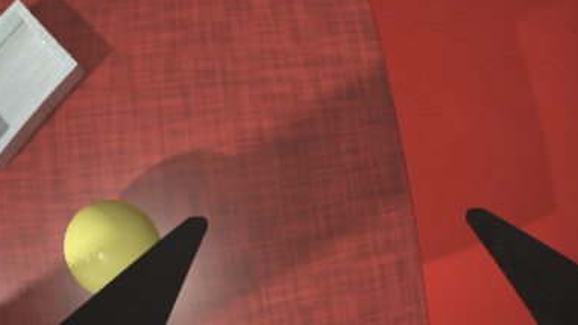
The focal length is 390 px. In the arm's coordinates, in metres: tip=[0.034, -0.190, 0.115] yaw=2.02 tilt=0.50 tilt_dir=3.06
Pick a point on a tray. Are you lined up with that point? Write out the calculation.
Tray: at (8, 85)
Where the gripper would land: (265, 211)
Error right in the picture ≈ -0.185 m
Error up in the picture ≈ 0.075 m
Picture right, in the arm's axes = (cos(yaw), sin(yaw)) = (cos(2.02), sin(2.02)) = (-0.434, 0.901)
Picture up, in the arm's axes = (-sin(yaw), cos(yaw)) = (-0.901, -0.434)
Move = error right * picture right + error up * picture up = -0.185 * (-0.434, 0.901) + 0.075 * (-0.901, -0.434) = (0.013, -0.199) m
New position = tip + move = (0.034, -0.190) + (0.013, -0.199) = (0.047, -0.389) m
Distance to move = sqrt(0.013^2 + (-0.199)^2) = 0.199 m
Lined up (within 0.02 m)? 0.199 >= 0.02, so no
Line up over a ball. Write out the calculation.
Ball: at (106, 240)
Where the gripper would land: (265, 211)
Error right in the picture ≈ -0.090 m
Error up in the picture ≈ -0.016 m
Picture right, in the arm's axes = (cos(yaw), sin(yaw)) = (cos(2.02), sin(2.02)) = (-0.434, 0.901)
Picture up, in the arm's axes = (-sin(yaw), cos(yaw)) = (-0.901, -0.434)
Move = error right * picture right + error up * picture up = -0.090 * (-0.434, 0.901) + (-0.016) * (-0.901, -0.434) = (0.053, -0.074) m
New position = tip + move = (0.034, -0.190) + (0.053, -0.074) = (0.087, -0.264) m
Distance to move = sqrt(0.053^2 + (-0.074)^2) = 0.091 m
Already lined up (within 0.02 m)? 0.091 >= 0.02, so no
